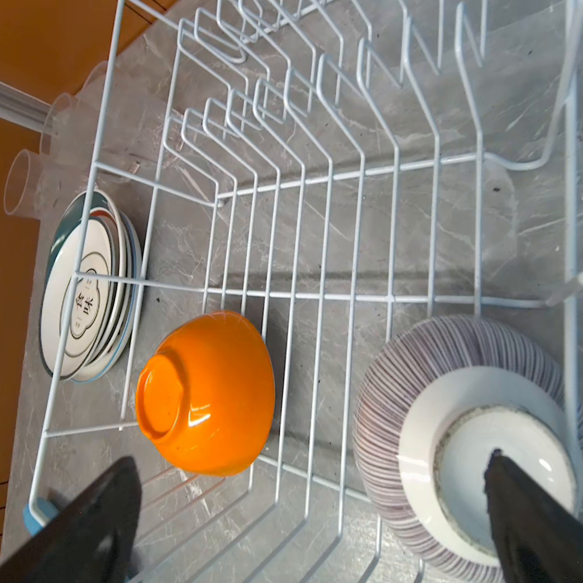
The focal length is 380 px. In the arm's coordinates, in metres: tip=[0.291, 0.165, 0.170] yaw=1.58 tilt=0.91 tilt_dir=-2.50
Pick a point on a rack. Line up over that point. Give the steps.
Rack: pixel (285, 51)
Where the gripper would land: (418, 427)
Gap right in the picture ~ -0.140 m
Gap up in the picture ~ 0.290 m
Picture right, in the arm's axes = (cos(yaw), sin(yaw)) = (cos(1.58), sin(1.58)) = (-0.009, 1.000)
Picture up, in the arm's axes = (-sin(yaw), cos(yaw)) = (-1.000, -0.009)
Move = gap right * picture right + gap up * picture up = -0.140 * (-0.009, 1.000) + 0.290 * (-1.000, -0.009) = (-0.289, -0.143) m
New position = tip + move = (0.291, 0.165) + (-0.289, -0.143) = (0.002, 0.022) m
Length of the move = sqrt((-0.289)**2 + (-0.143)**2) = 0.322 m
Lined up already (within 0.02 m)? 0.322 >= 0.02, so no
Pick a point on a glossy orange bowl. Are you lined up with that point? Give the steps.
Glossy orange bowl: pixel (207, 388)
Where the gripper would land: (418, 427)
Gap right in the picture ~ -0.146 m
Gap up in the picture ~ 0.006 m
Picture right, in the arm's axes = (cos(yaw), sin(yaw)) = (cos(1.58), sin(1.58)) = (-0.009, 1.000)
Picture up, in the arm's axes = (-sin(yaw), cos(yaw)) = (-1.000, -0.009)
Move = gap right * picture right + gap up * picture up = -0.146 * (-0.009, 1.000) + 0.006 * (-1.000, -0.009) = (-0.005, -0.146) m
New position = tip + move = (0.291, 0.165) + (-0.005, -0.146) = (0.286, 0.019) m
Length of the move = sqrt((-0.005)**2 + (-0.146)**2) = 0.146 m
Lined up (within 0.02 m)? 0.146 >= 0.02, so no
